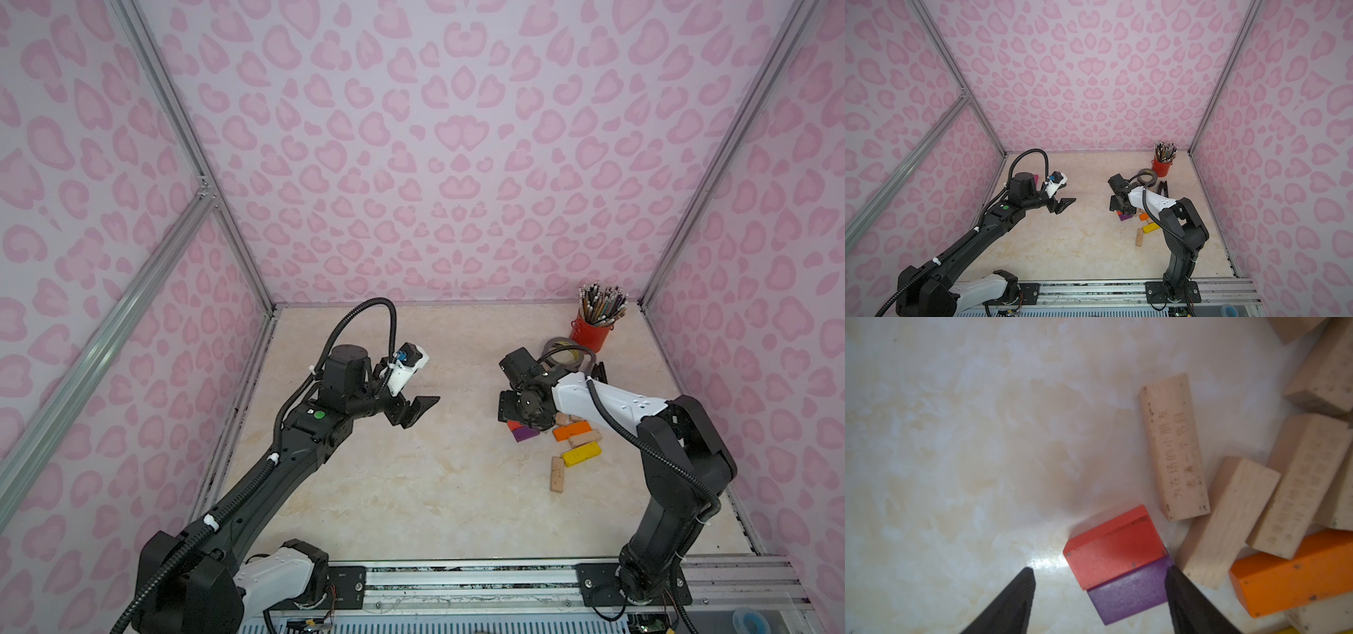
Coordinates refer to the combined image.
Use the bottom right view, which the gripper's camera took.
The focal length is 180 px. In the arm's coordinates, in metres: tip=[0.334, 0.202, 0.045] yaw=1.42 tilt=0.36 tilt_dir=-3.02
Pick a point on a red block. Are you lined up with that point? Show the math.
Red block: pixel (1111, 545)
Spot straight below the gripper: (1101, 555)
Gap right in the image ≈ 0.007 m
Gap up in the image ≈ 0.007 m
Image right, in the arm's axes = (cos(yaw), sin(yaw)) = (cos(1.42), sin(1.42)) = (0.150, 0.989)
Image up, in the arm's axes = (-sin(yaw), cos(yaw)) = (-0.989, 0.150)
Move = gap right × image right + gap up × image up = 0.007 × (0.150, 0.989) + 0.007 × (-0.989, 0.150) = (-0.006, 0.008) m
Target = tip + move = (0.334, 0.202) + (-0.006, 0.008) = (0.328, 0.210) m
Distance to move = √((-0.006)² + 0.008²) = 0.010 m
Lined up (within 0.02 m)? 0.010 < 0.02, so yes
